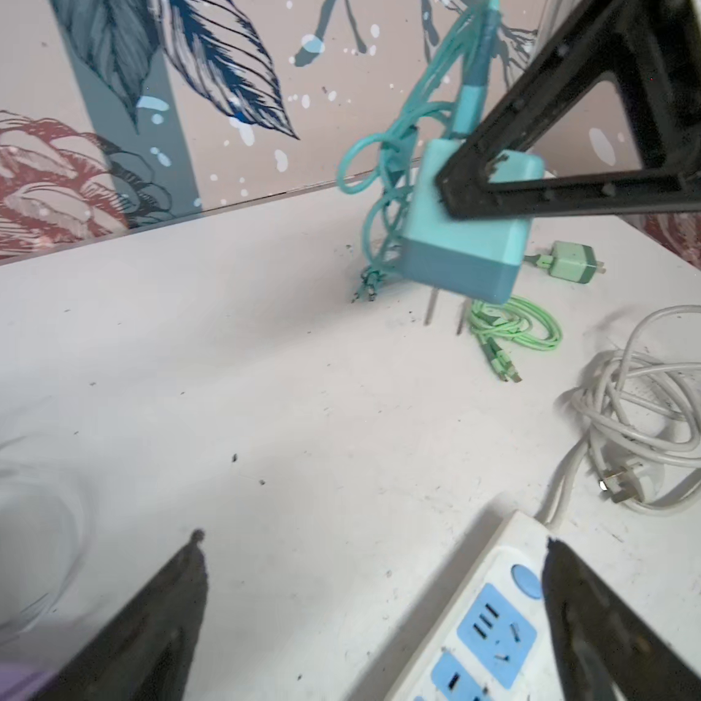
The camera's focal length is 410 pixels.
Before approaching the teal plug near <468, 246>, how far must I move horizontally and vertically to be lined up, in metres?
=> 0.032 m right / 0.048 m up.
